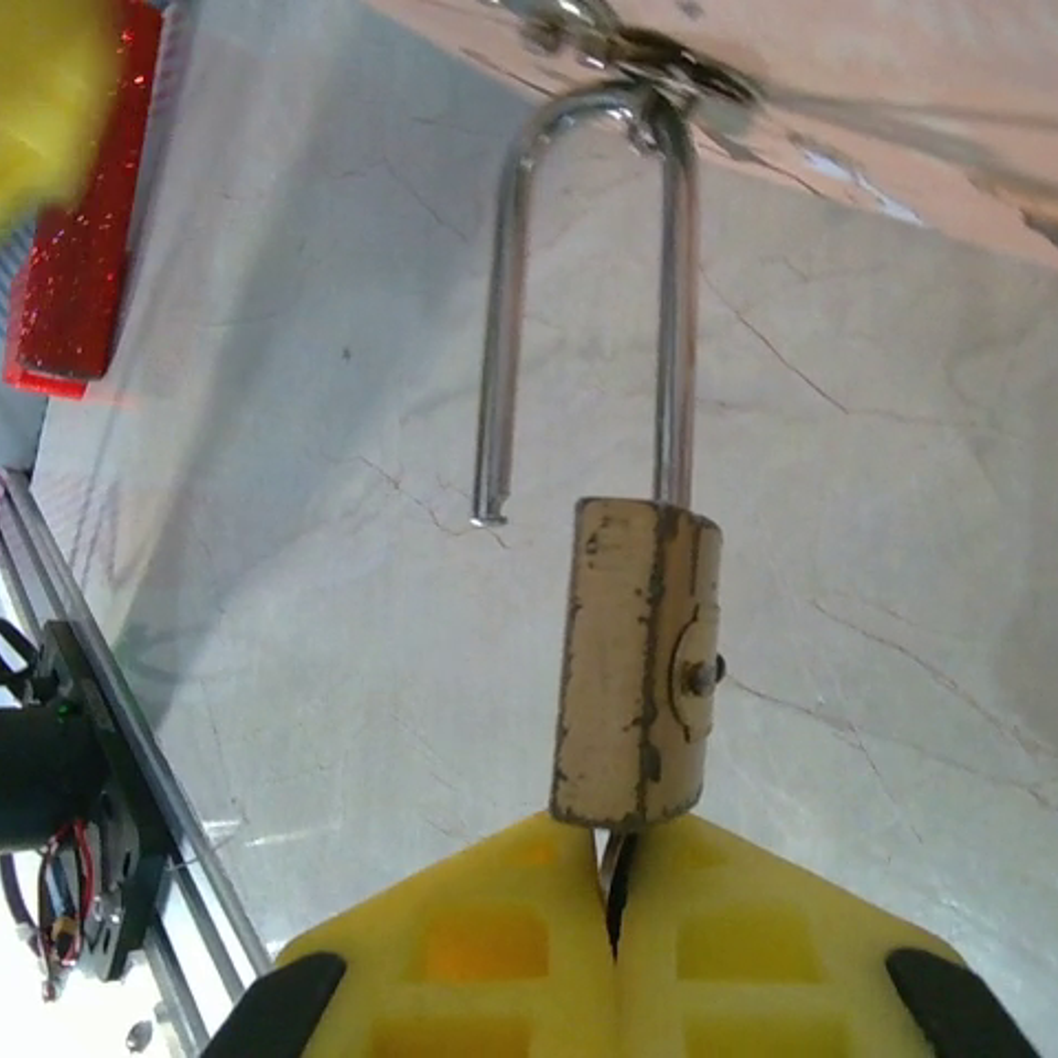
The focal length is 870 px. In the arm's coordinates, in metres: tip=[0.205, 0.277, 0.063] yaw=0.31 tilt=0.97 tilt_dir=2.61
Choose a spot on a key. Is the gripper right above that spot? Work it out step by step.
Key: pixel (611, 856)
Where the gripper would land: (861, 813)
Offset right in the picture ≈ 0.009 m (as if seen from straight overhead; perspective puts the point's pixel left of the landing spot)
Offset up in the picture ≈ 0.003 m
Picture right, in the arm's axes = (cos(yaw), sin(yaw)) = (cos(0.31), sin(0.31)) = (0.952, 0.305)
Picture up, in the arm's axes = (-sin(yaw), cos(yaw)) = (-0.305, 0.952)
Move = offset right × picture right + offset up × picture up = 0.009 × (0.952, 0.305) + 0.003 × (-0.305, 0.952) = (0.008, 0.006) m
Goal = tip + move = (0.205, 0.277) + (0.008, 0.006) = (0.213, 0.283) m
Distance to move = √(0.008² + 0.006²) = 0.010 m
Lined up (within 0.02 m)? 0.010 < 0.02, so yes
